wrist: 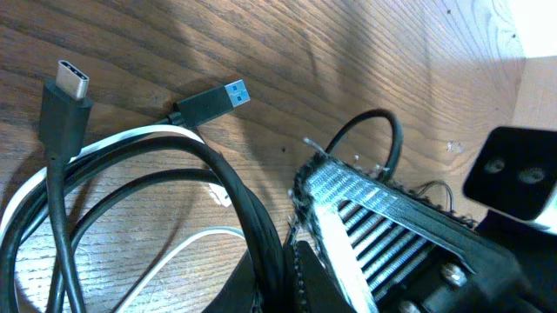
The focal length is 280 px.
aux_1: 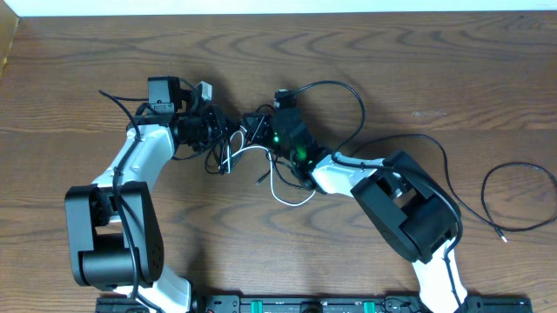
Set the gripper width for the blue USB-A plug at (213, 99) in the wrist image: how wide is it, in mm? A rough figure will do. 15
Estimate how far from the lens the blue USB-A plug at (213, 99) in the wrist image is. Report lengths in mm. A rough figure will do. 148
